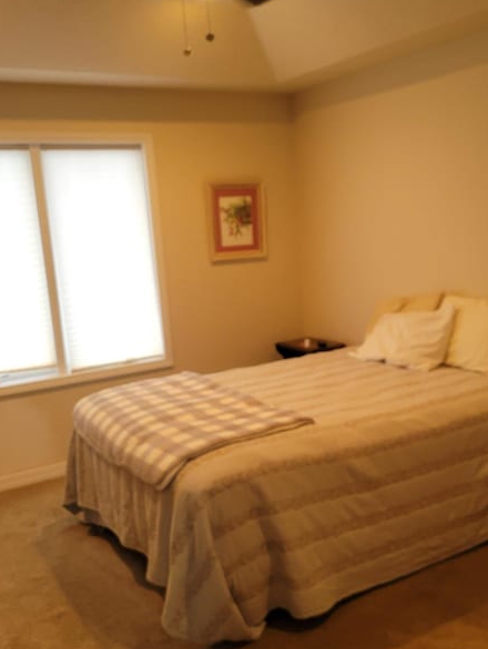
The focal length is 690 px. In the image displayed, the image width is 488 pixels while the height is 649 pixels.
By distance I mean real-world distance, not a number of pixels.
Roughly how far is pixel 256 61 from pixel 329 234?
1.23m

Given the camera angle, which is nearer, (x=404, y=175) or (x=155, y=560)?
(x=155, y=560)

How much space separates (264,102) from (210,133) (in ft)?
1.65

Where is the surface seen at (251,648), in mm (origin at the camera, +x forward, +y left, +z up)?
(2399, -25, -1150)

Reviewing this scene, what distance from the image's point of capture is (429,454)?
2.77 metres

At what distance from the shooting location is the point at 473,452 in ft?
9.49

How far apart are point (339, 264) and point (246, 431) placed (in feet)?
7.79

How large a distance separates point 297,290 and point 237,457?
286 centimetres

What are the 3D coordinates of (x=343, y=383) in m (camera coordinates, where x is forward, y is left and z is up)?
(3.37, -0.49, -0.29)

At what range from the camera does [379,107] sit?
4.26 m

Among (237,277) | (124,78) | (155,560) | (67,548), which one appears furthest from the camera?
(237,277)

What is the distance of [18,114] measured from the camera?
4112mm

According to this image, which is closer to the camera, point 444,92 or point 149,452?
point 149,452

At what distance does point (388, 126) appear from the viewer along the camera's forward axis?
421 centimetres

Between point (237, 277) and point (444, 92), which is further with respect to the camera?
point (237, 277)

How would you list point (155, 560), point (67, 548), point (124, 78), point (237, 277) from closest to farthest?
point (155, 560) < point (67, 548) < point (124, 78) < point (237, 277)

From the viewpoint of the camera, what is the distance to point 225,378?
3.60 m

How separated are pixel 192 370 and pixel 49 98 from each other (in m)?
1.94

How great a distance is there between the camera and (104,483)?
126 inches

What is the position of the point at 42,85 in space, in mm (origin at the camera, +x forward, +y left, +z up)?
(4156, 1167, 1389)

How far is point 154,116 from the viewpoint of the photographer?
4516mm

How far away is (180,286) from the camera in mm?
4682

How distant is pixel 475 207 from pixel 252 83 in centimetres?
169
